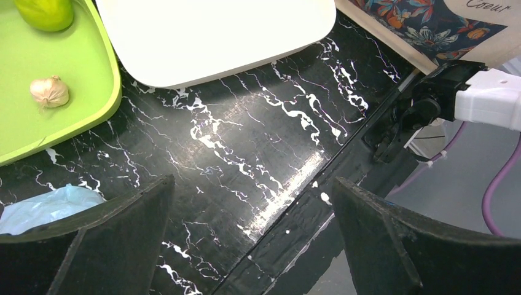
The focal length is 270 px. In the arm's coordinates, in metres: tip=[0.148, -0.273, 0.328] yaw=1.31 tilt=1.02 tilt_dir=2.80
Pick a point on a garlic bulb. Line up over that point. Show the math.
Garlic bulb: pixel (49, 89)
Going straight down, the gripper lands at: (228, 186)
Offset right in the picture: about -0.276 m
Offset up in the picture: about 0.142 m
Picture right, in the arm's axes = (cos(yaw), sin(yaw)) = (cos(1.31), sin(1.31)) = (0.258, 0.966)
Picture up, in the arm's axes = (-sin(yaw), cos(yaw)) = (-0.966, 0.258)
Move = offset right * picture right + offset up * picture up = -0.276 * (0.258, 0.966) + 0.142 * (-0.966, 0.258) = (-0.208, -0.230) m
New position = tip + move = (0.148, -0.273) + (-0.208, -0.230) = (-0.060, -0.503) m
Length of the move = sqrt((-0.208)^2 + (-0.230)^2) = 0.310 m
Lined up already (within 0.02 m)? 0.310 >= 0.02, so no
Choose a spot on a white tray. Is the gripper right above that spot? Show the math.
White tray: pixel (187, 42)
Going straight down, the gripper lands at: (228, 186)
Offset right in the picture: about -0.081 m
Offset up in the picture: about 0.255 m
Picture right, in the arm's axes = (cos(yaw), sin(yaw)) = (cos(1.31), sin(1.31)) = (0.258, 0.966)
Picture up, in the arm's axes = (-sin(yaw), cos(yaw)) = (-0.966, 0.258)
Move = offset right * picture right + offset up * picture up = -0.081 * (0.258, 0.966) + 0.255 * (-0.966, 0.258) = (-0.267, -0.012) m
New position = tip + move = (0.148, -0.273) + (-0.267, -0.012) = (-0.119, -0.285) m
Length of the move = sqrt((-0.267)^2 + (-0.012)^2) = 0.267 m
Lined up (within 0.02 m)? 0.267 >= 0.02, so no
